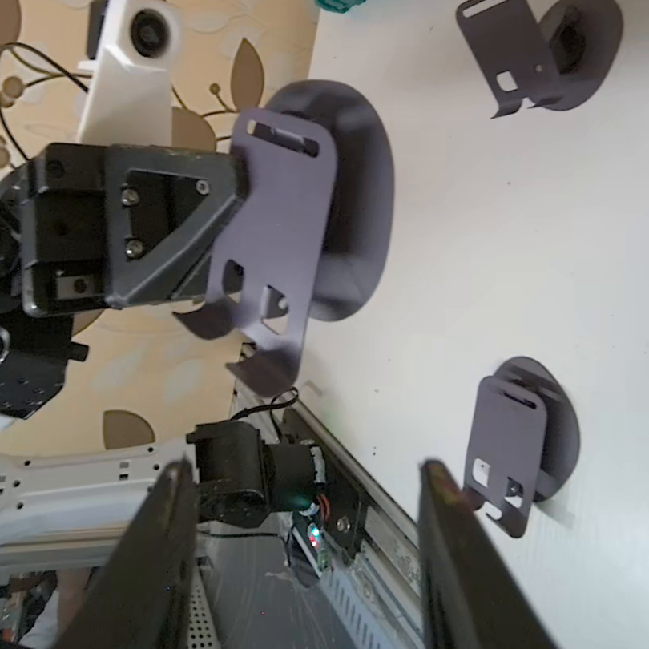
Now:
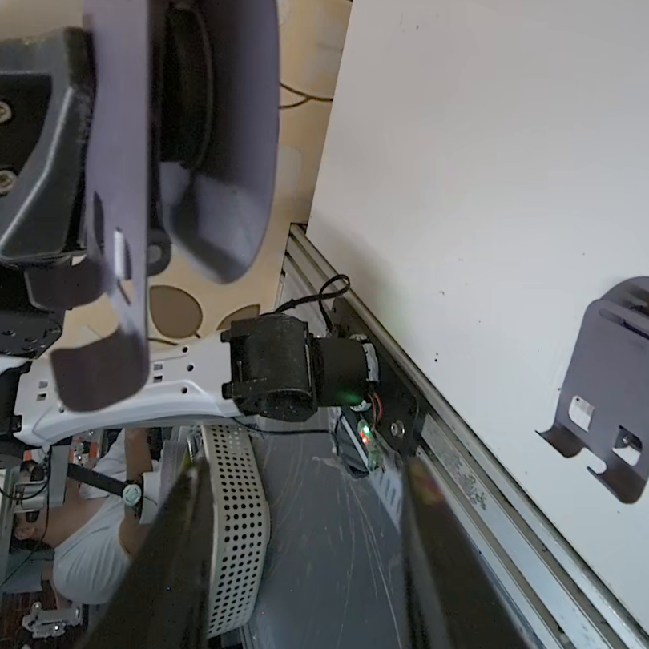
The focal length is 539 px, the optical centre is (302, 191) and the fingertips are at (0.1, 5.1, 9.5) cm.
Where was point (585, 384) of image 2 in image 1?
[482, 448]
